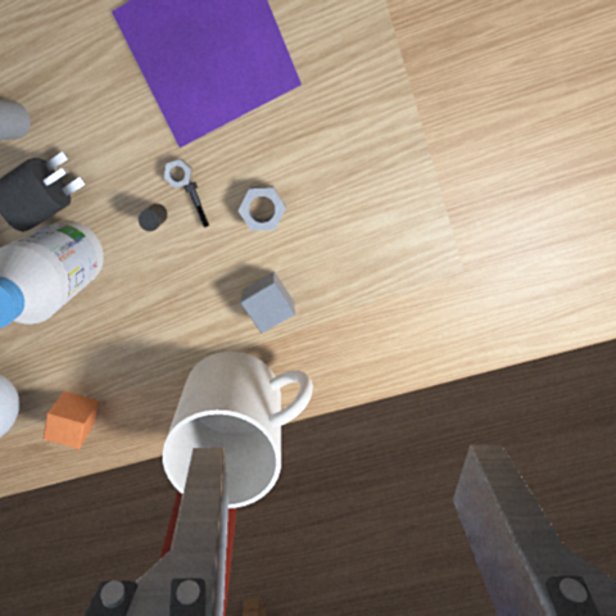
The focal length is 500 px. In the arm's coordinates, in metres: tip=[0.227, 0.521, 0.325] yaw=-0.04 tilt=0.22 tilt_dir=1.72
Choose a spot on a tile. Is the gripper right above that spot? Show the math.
Tile: at (207, 59)
Going straight down, the gripper lands at: (300, 238)
Offset right in the picture: about -0.070 m
Offset up in the picture: about 0.133 m
Picture right, in the arm's axes = (cos(yaw), sin(yaw)) = (cos(-0.04), sin(-0.04)) = (0.999, -0.040)
Picture up, in the arm's axes = (-sin(yaw), cos(yaw)) = (0.040, 0.999)
Move = offset right * picture right + offset up * picture up = -0.070 * (0.999, -0.040) + 0.133 * (0.040, 0.999) = (-0.065, 0.136) m
Goal = tip + move = (0.227, 0.521) + (-0.065, 0.136) = (0.162, 0.657) m
Distance to move = sqrt((-0.065)^2 + 0.136^2) = 0.151 m
Lined up (within 0.02 m)? 0.151 >= 0.02, so no
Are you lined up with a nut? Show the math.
Nut: at (253, 220)
Going straight down, the gripper lands at: (300, 238)
Offset right in the picture: about -0.038 m
Offset up in the picture: about 0.019 m
Picture right, in the arm's axes = (cos(yaw), sin(yaw)) = (cos(-0.04), sin(-0.04)) = (0.999, -0.040)
Picture up, in the arm's axes = (-sin(yaw), cos(yaw)) = (0.040, 0.999)
Move = offset right * picture right + offset up * picture up = -0.038 * (0.999, -0.040) + 0.019 * (0.040, 0.999) = (-0.037, 0.021) m
Goal = tip + move = (0.227, 0.521) + (-0.037, 0.021) = (0.190, 0.542) m
Distance to move = sqrt((-0.037)^2 + 0.021^2) = 0.043 m
Lined up (within 0.02 m)? 0.043 >= 0.02, so no
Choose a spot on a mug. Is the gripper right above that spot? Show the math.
Mug: at (241, 440)
Going straight down, the gripper lands at: (300, 238)
Offset right in the picture: about -0.053 m
Offset up in the picture: about -0.188 m
Picture right, in the arm's axes = (cos(yaw), sin(yaw)) = (cos(-0.04), sin(-0.04)) = (0.999, -0.040)
Picture up, in the arm's axes = (-sin(yaw), cos(yaw)) = (0.040, 0.999)
Move = offset right * picture right + offset up * picture up = -0.053 * (0.999, -0.040) + (-0.188) * (0.040, 0.999) = (-0.060, -0.186) m
Goal = tip + move = (0.227, 0.521) + (-0.060, -0.186) = (0.167, 0.335) m
Distance to move = sqrt((-0.060)^2 + (-0.186)^2) = 0.195 m
Lined up (within 0.02 m)? 0.195 >= 0.02, so no
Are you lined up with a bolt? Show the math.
Bolt: at (196, 203)
Going straight down, the gripper lands at: (300, 238)
Offset right in the picture: about -0.082 m
Offset up in the picture: about 0.031 m
Picture right, in the arm's axes = (cos(yaw), sin(yaw)) = (cos(-0.04), sin(-0.04)) = (0.999, -0.040)
Picture up, in the arm's axes = (-sin(yaw), cos(yaw)) = (0.040, 0.999)
Move = offset right * picture right + offset up * picture up = -0.082 * (0.999, -0.040) + 0.031 * (0.040, 0.999) = (-0.081, 0.034) m
Goal = tip + move = (0.227, 0.521) + (-0.081, 0.034) = (0.146, 0.555) m
Distance to move = sqrt((-0.081)^2 + 0.034^2) = 0.088 m
Lined up (within 0.02 m)? 0.088 >= 0.02, so no
